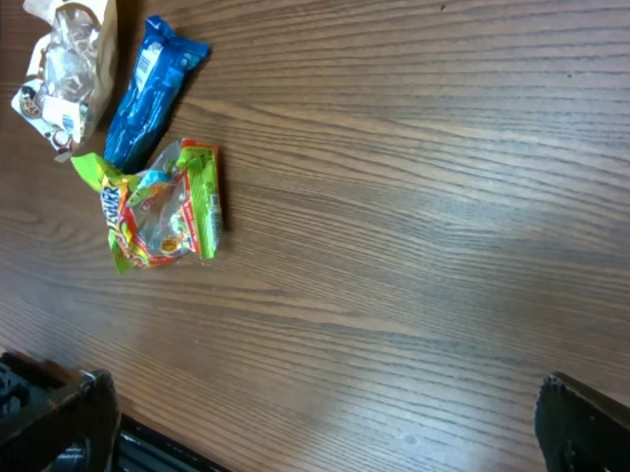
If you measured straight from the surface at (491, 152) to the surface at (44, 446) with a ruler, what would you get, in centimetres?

Best guess: 31.4 centimetres.

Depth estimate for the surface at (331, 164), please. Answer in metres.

Maybe 0.372 metres.

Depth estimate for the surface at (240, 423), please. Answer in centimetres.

Estimated at 43.7 centimetres.

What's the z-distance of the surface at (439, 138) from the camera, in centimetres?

The depth is 33.0 centimetres.

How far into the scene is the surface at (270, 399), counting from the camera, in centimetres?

41.9 centimetres, roughly.

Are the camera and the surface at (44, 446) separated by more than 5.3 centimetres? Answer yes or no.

yes

